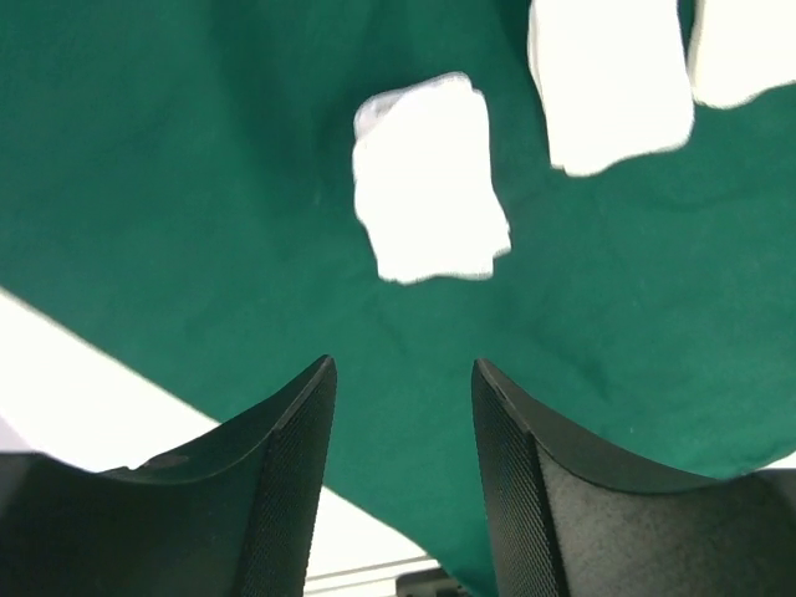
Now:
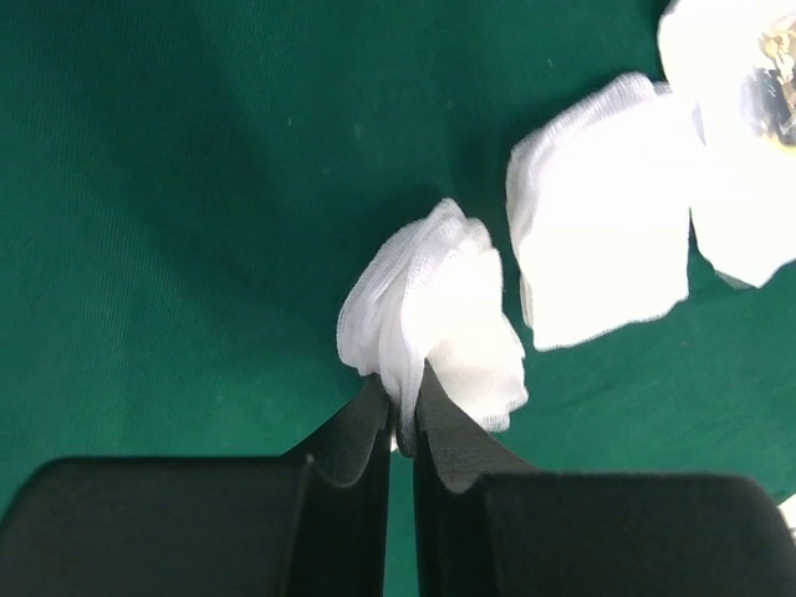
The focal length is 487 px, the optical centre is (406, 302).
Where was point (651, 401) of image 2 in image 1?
[775, 228]
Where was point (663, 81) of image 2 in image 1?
out of view
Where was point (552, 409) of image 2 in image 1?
[685, 212]
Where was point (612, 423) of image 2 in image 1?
[734, 249]
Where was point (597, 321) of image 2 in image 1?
[759, 78]
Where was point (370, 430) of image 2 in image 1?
on the gripper
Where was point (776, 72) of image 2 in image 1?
out of view
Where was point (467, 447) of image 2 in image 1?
on the gripper
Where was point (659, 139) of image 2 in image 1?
out of view
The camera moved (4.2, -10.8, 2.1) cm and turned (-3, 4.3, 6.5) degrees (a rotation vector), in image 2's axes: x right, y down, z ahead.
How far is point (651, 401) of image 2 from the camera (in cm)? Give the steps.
In image 1: (775, 228)
Lens distortion: small
Corrected for the turn = (775, 228) rotated by (3, -4.3, -6.5) degrees = (713, 168)
Parallax in y = 168 − 401 = -233 px
Pixels from centre = 168 − 302 = -134 px
Depth = (focal length × move down − pixels from centre × move ahead) / parallax = (487 × (-10.8) − (-134) × 2.1) / (-233) = (-5259.6 − (-281.4)) / (-233) = -4978.2 / (-233) = 21.4 cm
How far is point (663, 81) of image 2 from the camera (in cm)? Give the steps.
In image 1: out of view, so can't triangulate
Depth ≈ 12.0 cm
